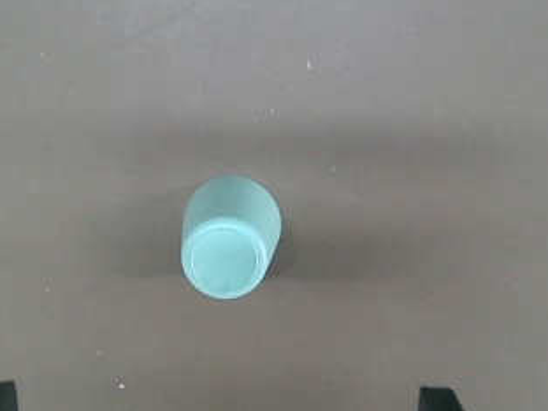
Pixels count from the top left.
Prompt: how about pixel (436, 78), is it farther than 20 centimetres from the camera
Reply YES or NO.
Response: YES

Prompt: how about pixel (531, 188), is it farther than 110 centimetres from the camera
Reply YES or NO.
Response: NO

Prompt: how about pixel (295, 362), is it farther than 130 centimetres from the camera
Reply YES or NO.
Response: NO

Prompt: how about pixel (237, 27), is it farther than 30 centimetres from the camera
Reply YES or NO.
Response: YES

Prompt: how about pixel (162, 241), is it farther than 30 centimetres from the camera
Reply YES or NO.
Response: YES

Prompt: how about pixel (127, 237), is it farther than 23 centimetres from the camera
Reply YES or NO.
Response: YES

